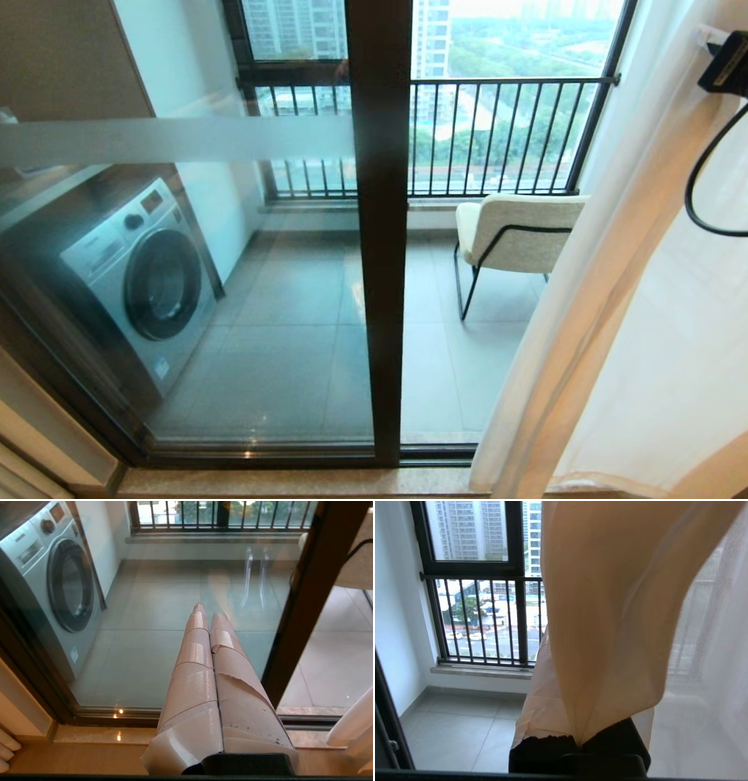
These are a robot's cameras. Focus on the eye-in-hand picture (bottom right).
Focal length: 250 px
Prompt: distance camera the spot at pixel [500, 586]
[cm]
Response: 194

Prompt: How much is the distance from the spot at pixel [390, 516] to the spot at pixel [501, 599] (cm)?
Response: 93

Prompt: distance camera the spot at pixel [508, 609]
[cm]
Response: 202

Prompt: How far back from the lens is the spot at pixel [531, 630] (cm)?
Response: 210

